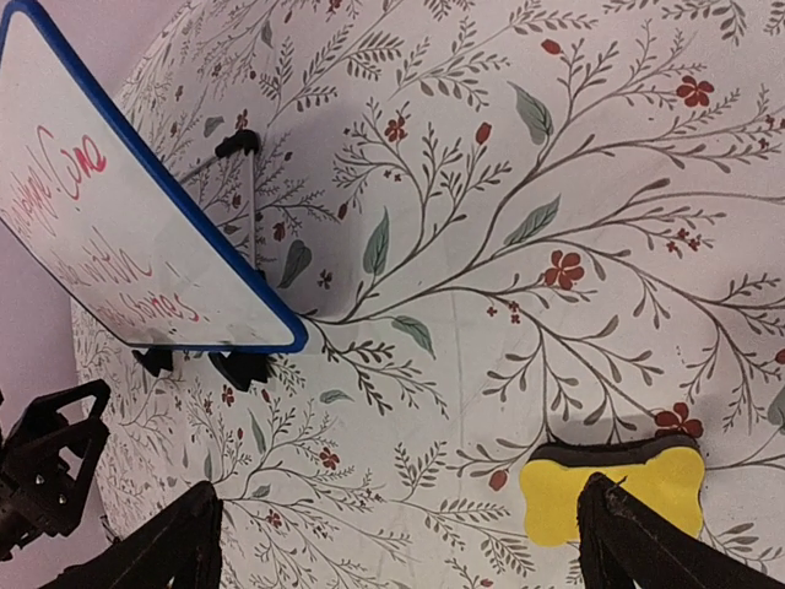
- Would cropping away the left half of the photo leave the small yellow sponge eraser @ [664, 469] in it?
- yes
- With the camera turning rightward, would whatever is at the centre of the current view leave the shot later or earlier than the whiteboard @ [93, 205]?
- later
